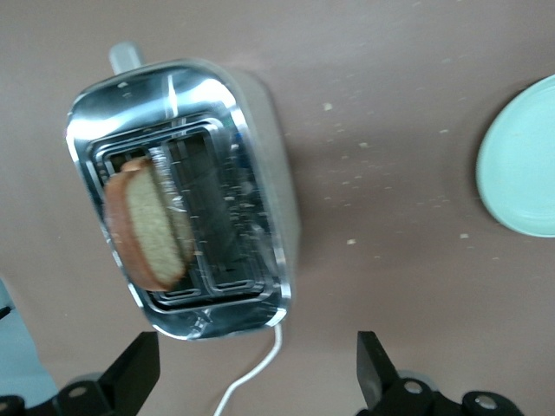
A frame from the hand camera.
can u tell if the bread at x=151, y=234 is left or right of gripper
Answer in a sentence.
The bread at x=151, y=234 lies to the gripper's left.
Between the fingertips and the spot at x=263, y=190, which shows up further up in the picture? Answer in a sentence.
In the picture, the spot at x=263, y=190 appears further up.
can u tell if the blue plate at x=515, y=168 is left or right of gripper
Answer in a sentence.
The blue plate at x=515, y=168 lies to the gripper's right.
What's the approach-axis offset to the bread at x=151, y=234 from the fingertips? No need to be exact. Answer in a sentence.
Along the gripper's pointing direction, the bread at x=151, y=234 lies ahead of the fingertips by 4 in.
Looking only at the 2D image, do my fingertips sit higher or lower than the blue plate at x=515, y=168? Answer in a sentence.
In the 2D image, the fingertips appear lower than the blue plate at x=515, y=168.
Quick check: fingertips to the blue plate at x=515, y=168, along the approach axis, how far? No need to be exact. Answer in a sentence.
The approach depth from the fingertips to the blue plate at x=515, y=168 is about 10 in.
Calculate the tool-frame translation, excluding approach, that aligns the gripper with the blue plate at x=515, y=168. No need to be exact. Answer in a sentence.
In the gripper frame, pointing the fingers straight at the blue plate at x=515, y=168 calls for a shift of 12 in to the right and 4 in up.
